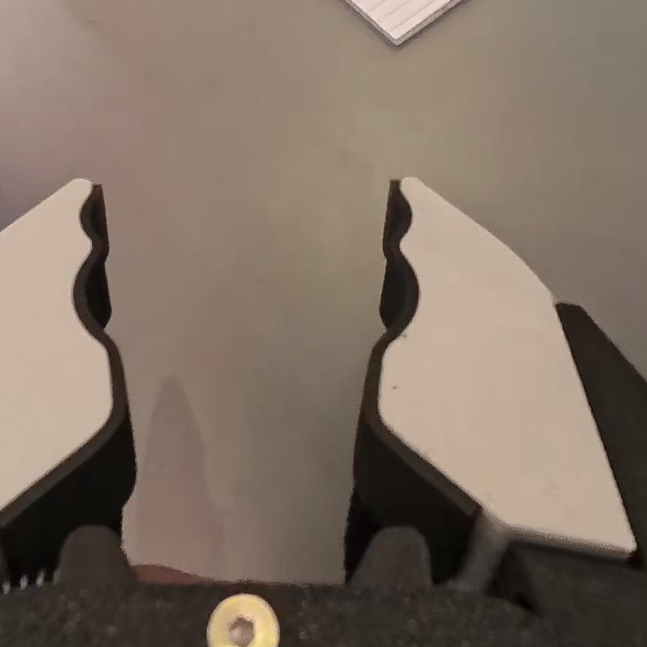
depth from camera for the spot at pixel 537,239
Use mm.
Somewhere near 187 millimetres.
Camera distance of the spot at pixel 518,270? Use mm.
Estimated at 101 millimetres.
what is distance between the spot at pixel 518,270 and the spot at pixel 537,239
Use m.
I get 0.094 metres.
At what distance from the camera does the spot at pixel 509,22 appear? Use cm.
Roughly 20.5 centimetres.
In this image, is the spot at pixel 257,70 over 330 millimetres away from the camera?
no
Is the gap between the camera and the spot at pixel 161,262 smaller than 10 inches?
yes
